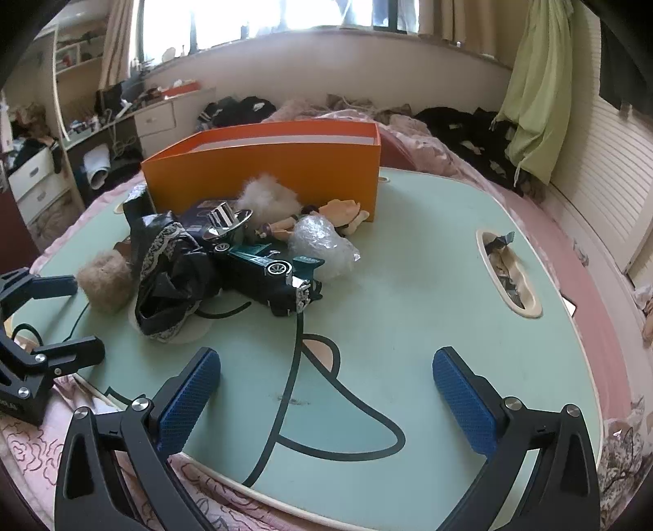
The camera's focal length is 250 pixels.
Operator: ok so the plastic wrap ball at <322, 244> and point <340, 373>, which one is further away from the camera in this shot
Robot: plastic wrap ball at <322, 244>
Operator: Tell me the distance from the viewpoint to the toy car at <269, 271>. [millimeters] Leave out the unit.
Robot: 120
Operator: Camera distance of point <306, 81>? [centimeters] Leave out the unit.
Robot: 108.5
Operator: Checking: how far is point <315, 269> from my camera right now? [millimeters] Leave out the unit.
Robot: 135
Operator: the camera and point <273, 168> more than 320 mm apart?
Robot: No
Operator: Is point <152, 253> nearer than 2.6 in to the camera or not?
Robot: No
